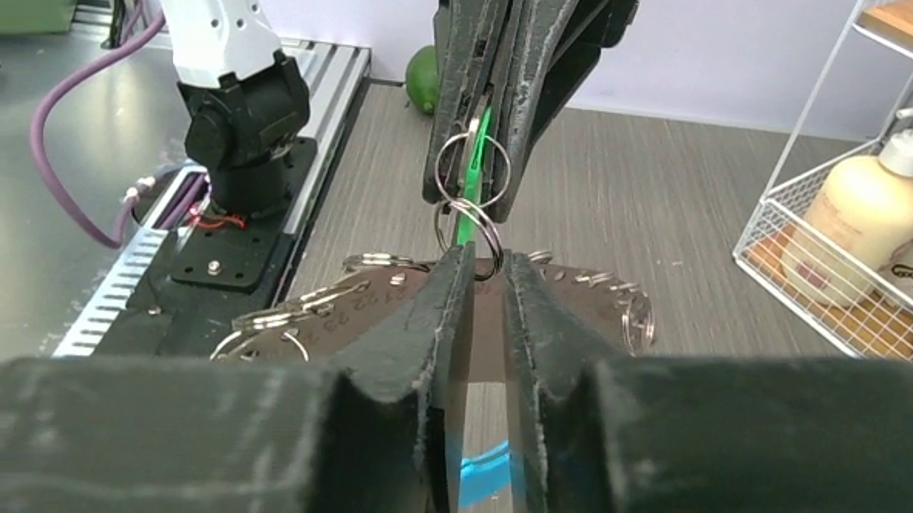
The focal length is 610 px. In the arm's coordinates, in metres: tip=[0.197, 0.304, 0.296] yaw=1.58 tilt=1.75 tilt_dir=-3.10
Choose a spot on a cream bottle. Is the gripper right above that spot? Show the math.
Cream bottle: pixel (873, 204)
Going straight down, the gripper lands: below the image
Error right in the image ≈ 0.312 m
Error up in the image ≈ 0.242 m
Image right, in the arm's axes = (cos(yaw), sin(yaw)) = (cos(1.58), sin(1.58)) = (-0.009, 1.000)
Image up, in the arm's axes = (-sin(yaw), cos(yaw)) = (-1.000, -0.009)
Move = error right × image right + error up × image up = 0.312 × (-0.009, 1.000) + 0.242 × (-1.000, -0.009) = (-0.245, 0.310) m
Target = tip + move = (0.197, 0.304) + (-0.245, 0.310) = (-0.048, 0.614) m
Length of the move = √((-0.245)² + 0.310²) = 0.395 m
Lined up (within 0.02 m)? 0.395 ≥ 0.02, so no
